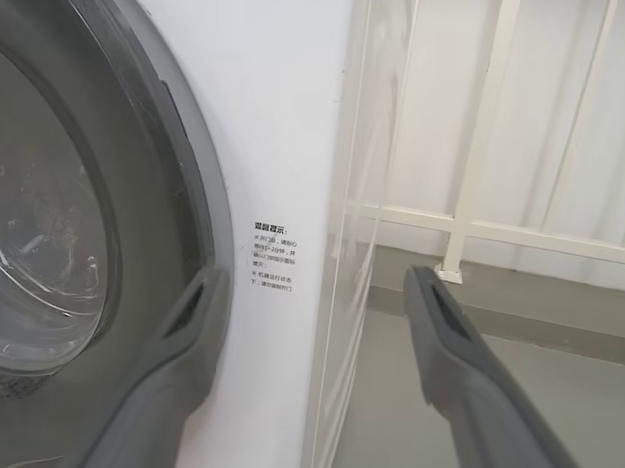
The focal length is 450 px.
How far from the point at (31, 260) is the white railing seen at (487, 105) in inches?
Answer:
38.7
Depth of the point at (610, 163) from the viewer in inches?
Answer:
43.8
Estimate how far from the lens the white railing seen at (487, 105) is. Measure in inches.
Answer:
41.2
